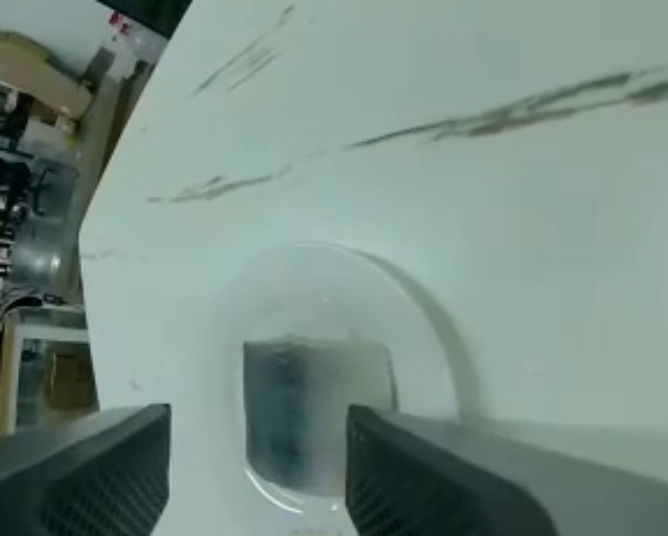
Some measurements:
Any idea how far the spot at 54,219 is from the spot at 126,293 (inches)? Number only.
152.7
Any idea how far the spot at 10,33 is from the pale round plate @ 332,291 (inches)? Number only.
156.6
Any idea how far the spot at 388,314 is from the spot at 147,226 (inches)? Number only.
10.8
